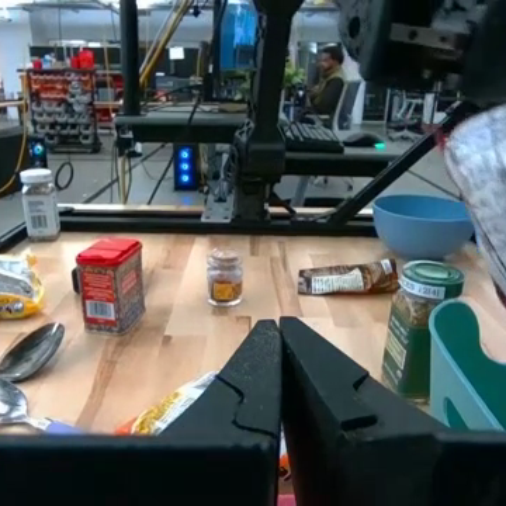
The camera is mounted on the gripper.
Q: Actual length of the small amber jar, please. Report lengths in inches. Use a full sentence.
A: Based on the photo, the length of the small amber jar is estimated at 2.5 inches.
Q: what is distance of the blue bowl to the camera
Report lengths in inches. Use a full sentence.
A: The camera sees the blue bowl at a depth of 24.1 inches.
Q: The small amber jar width? Report lengths in inches. Use a full sentence.
A: Measured across, the small amber jar comes to 1.6 inches.
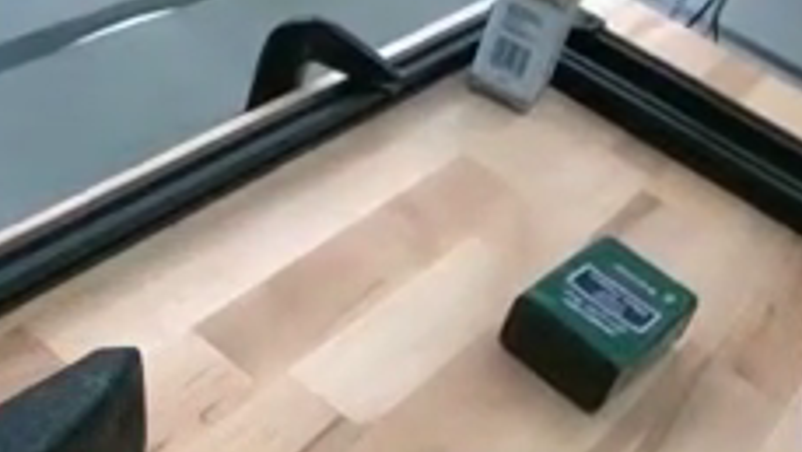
Q: what is distance of the small green box to the camera
Report lengths in inches. Use a full sentence.
A: The camera sees the small green box at a depth of 20.2 inches.
Q: The small green box width? Report lengths in inches. Use a full sentence.
A: Measured across, the small green box comes to 2.3 inches.
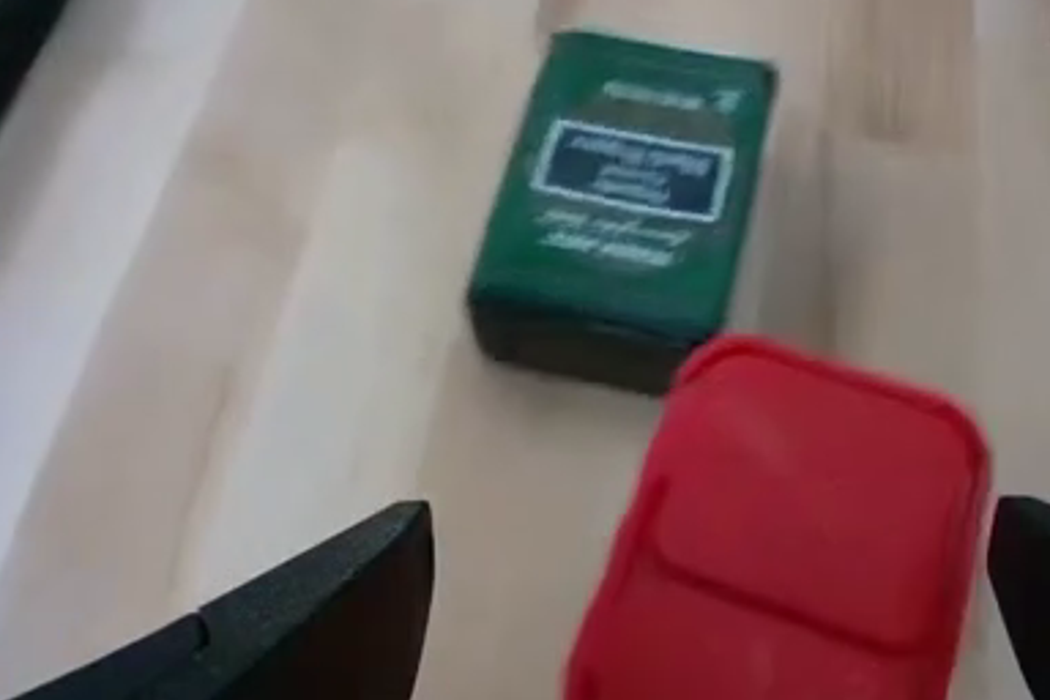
Q: what is distance of the green packet to the camera
Report lengths in inches. Use a full sentence.
A: The camera sees the green packet at a depth of 7.8 inches.
Q: The green packet width? Report lengths in inches. Use a full sentence.
A: Measured across, the green packet comes to 2.2 inches.
